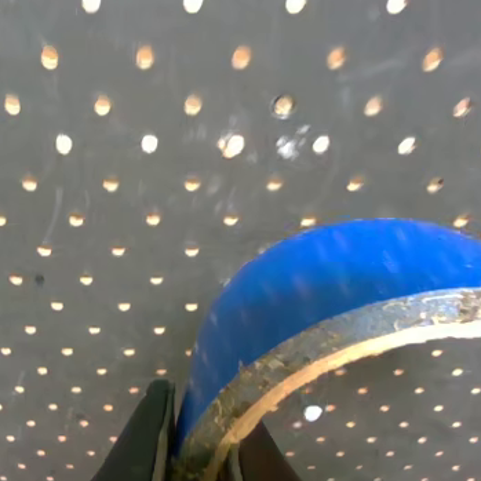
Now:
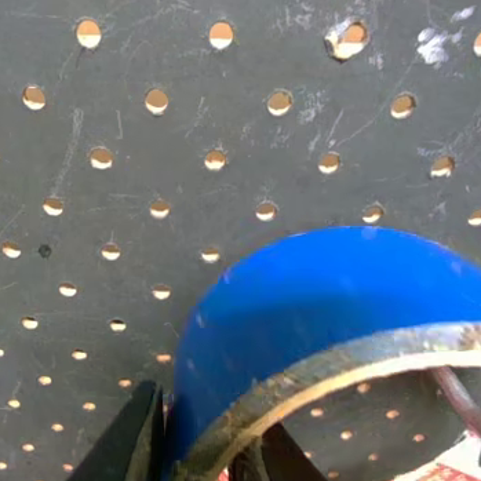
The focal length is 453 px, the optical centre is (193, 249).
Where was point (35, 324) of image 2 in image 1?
[33, 330]
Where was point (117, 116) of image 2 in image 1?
[85, 192]
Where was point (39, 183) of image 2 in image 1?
[34, 236]
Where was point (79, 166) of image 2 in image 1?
[61, 224]
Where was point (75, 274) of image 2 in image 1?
[61, 295]
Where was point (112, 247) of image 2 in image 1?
[86, 275]
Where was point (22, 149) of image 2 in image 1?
[22, 214]
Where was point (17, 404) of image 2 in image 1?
[21, 389]
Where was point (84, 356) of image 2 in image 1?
[71, 352]
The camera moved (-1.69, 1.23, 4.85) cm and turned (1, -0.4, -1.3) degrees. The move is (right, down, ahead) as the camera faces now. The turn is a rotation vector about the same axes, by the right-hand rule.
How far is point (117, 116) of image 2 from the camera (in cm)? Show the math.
Match in image 1: (85, 192)
Lens distortion: small
Without the rotation = (85, 192) rotated by (-1, 0.4, 1.3) degrees = (90, 198)
Shift in y = 198 - 116 = 82 px
Pixels from centre = 198 - 249 = -51 px
Depth = (focal length * move down - pixels from centre * move ahead) / shift = (453 * 1.23 - (-51) * 4.85) / 82 = (557.19 - (-247.35)) / 82 = 804.54 / 82 = 9.8 cm
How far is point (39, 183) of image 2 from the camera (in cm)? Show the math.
Match in image 1: (34, 236)
Lens distortion: small
Without the rotation = (34, 236) rotated by (-1, 0.4, 1.3) degrees = (38, 240)
Shift in y = 240 - 183 = 57 px
Pixels from centre = 240 - 249 = -9 px
Depth = (focal length * move down - pixels from centre * move ahead) / shift = (453 * 1.23 - (-9) * 4.85) / 57 = (557.19 - (-43.65)) / 57 = 600.84 / 57 = 10.5 cm
